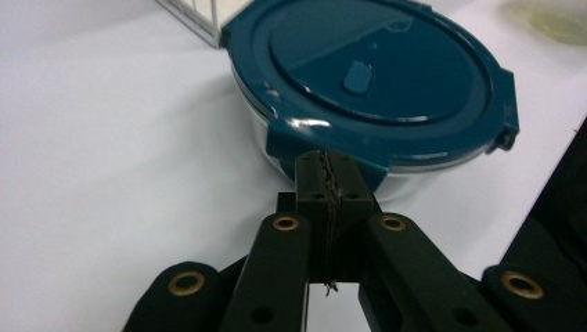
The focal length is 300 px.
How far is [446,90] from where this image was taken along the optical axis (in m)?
0.146

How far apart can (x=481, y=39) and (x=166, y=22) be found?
0.320 metres

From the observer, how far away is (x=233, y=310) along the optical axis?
4.8 centimetres

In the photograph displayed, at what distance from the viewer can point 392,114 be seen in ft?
0.389

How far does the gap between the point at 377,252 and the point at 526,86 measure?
12.05 inches

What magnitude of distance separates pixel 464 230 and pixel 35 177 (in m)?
0.248

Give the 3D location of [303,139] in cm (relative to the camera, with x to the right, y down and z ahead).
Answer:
(0.3, -0.9, 10.2)

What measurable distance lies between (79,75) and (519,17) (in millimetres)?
472

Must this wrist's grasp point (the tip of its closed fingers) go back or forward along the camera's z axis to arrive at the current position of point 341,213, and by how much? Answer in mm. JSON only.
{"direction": "back", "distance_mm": 39}

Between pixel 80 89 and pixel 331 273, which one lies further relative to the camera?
pixel 80 89

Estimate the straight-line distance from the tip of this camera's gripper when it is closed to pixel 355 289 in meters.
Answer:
0.069

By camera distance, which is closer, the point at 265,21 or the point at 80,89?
the point at 265,21

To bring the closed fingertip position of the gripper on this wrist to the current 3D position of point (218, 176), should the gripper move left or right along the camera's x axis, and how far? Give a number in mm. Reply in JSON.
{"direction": "left", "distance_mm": 55}

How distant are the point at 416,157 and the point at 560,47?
1.156ft

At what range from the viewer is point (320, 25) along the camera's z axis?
16.0 centimetres

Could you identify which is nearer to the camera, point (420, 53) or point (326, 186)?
point (326, 186)

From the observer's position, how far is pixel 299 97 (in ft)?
0.378

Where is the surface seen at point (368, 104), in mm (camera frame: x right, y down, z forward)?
(29, -24, 115)

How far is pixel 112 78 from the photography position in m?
0.219

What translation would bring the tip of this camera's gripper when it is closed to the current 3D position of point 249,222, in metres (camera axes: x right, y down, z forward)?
(-0.034, 0.023, 0.052)

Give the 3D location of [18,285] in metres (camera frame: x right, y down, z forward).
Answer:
(-0.123, 0.053, 0.134)

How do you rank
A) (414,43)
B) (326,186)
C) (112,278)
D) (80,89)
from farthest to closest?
(80,89), (414,43), (112,278), (326,186)

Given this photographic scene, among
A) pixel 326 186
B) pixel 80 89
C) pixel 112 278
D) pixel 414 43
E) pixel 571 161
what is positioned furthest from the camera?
pixel 571 161

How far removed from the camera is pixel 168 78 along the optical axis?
0.742 feet

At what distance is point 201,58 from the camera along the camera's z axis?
244 millimetres

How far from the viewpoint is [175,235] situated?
0.155m
